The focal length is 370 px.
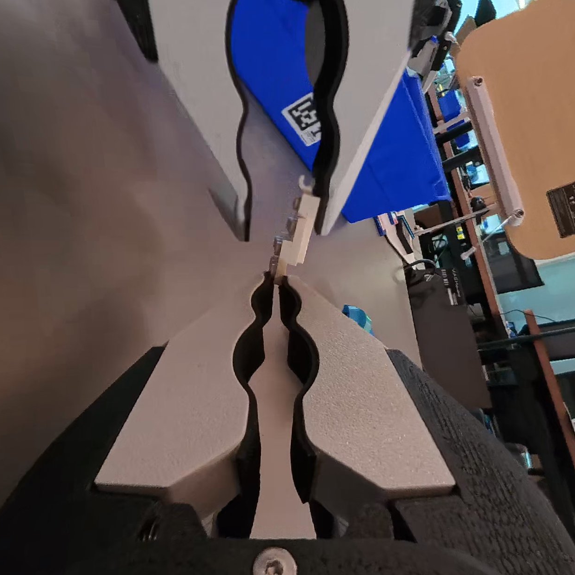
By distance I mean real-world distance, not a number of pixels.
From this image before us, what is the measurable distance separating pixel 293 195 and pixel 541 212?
426 millimetres

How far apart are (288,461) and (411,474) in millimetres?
156

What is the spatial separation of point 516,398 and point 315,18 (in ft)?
8.38

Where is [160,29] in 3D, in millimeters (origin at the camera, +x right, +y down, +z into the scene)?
(-32, -64, 97)

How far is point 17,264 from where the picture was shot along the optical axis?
118mm

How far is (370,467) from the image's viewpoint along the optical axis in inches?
2.59

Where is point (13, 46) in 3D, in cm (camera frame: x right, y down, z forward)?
(-10.1, -8.8, 14.1)

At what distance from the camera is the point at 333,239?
36.9 cm

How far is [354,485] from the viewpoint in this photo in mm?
64

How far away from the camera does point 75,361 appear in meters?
0.12

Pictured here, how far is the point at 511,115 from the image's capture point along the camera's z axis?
1.813ft

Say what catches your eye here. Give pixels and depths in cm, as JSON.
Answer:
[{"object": "blue bin", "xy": [387, 164], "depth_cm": 34.9}]

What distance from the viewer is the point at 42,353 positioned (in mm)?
115

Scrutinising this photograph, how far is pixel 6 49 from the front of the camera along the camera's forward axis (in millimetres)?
138

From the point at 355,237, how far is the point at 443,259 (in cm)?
240.2
